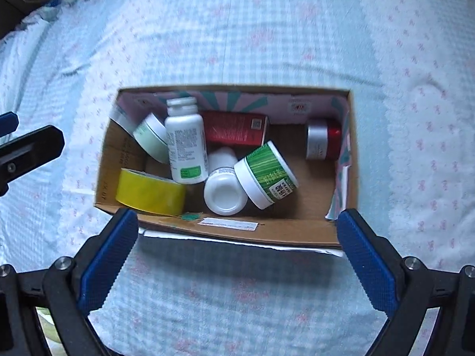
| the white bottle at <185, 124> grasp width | 4.5 cm |
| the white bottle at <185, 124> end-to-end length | 10.6 cm |
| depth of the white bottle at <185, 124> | 28.5 cm |
